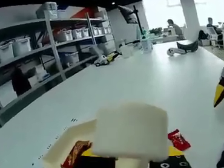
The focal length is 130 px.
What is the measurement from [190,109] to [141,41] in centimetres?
102.3

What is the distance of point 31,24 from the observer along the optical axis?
5.732 feet

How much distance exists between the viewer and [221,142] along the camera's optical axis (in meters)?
0.143

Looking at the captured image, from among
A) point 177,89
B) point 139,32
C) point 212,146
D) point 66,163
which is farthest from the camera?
point 139,32

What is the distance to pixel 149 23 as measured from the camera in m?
4.875

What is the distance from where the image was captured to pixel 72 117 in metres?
0.413

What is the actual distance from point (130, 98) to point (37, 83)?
2.125 m

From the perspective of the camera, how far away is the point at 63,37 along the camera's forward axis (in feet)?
8.498

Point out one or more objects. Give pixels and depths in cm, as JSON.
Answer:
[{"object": "red candy", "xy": [178, 139], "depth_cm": 18.6}, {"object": "container", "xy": [59, 151], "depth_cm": 24.2}]

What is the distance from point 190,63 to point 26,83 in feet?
7.773

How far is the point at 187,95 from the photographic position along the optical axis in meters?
0.322

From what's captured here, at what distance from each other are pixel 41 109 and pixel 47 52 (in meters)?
2.377

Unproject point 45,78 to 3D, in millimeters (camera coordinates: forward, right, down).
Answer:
(2168, -1262, -114)

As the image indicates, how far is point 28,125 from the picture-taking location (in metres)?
0.455

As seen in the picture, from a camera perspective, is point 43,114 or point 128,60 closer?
point 43,114

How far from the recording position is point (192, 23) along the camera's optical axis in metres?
4.140

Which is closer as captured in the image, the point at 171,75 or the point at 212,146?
the point at 212,146

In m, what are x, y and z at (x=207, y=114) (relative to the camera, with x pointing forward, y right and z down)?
(0.221, 0.209, 0.068)
